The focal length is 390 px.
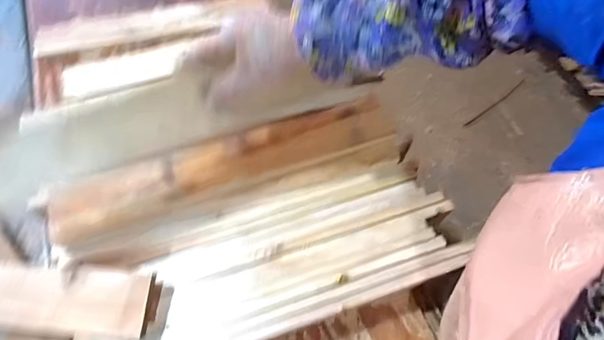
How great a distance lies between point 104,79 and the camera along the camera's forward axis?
0.79m

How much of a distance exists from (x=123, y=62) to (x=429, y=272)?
0.70m

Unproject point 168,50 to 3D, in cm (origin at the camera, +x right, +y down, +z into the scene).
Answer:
(-27.7, -24.8, 81.4)

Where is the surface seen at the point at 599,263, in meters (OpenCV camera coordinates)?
(0.160, 0.050, 0.211)

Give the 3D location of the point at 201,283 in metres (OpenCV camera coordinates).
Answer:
(-0.134, 0.152, 0.522)

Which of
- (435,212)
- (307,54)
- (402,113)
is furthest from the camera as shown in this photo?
(402,113)

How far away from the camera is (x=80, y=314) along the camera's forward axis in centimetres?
48.1

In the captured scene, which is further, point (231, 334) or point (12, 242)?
point (12, 242)

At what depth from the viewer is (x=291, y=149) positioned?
0.59 meters

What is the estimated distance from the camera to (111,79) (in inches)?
31.20

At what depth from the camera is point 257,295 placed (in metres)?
0.52

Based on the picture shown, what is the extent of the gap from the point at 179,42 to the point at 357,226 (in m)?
0.54

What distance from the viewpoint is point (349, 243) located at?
1.810 feet

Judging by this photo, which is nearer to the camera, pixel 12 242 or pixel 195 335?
pixel 195 335

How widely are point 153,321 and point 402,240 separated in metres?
0.35

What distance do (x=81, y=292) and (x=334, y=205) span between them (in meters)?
0.35

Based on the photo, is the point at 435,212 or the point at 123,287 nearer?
the point at 123,287

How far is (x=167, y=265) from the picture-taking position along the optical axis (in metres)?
0.54

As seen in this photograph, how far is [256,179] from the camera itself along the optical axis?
0.58 metres

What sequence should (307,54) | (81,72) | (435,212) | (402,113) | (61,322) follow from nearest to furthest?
(307,54)
(61,322)
(435,212)
(81,72)
(402,113)

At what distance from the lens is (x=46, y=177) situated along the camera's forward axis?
2.234 feet

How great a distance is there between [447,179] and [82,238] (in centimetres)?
121.6
